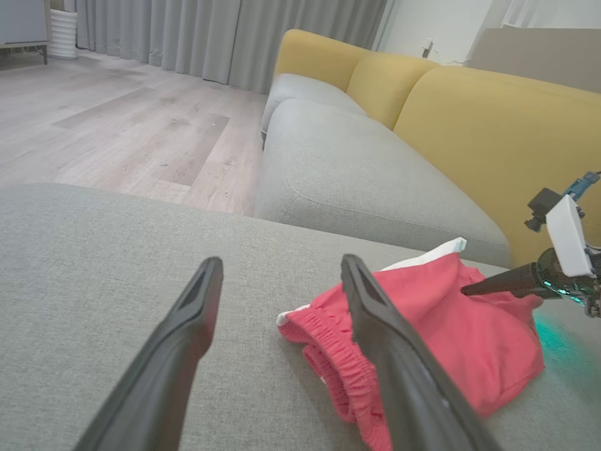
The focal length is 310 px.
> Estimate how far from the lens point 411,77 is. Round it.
From the lens, point 411,77 is about 1.55 m away.
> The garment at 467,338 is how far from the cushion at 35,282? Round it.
A straight line from the cushion at 35,282 to the garment at 467,338 would be 0.37 m long.
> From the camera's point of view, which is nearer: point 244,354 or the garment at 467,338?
Out of point 244,354 and the garment at 467,338, closest to the camera is point 244,354.
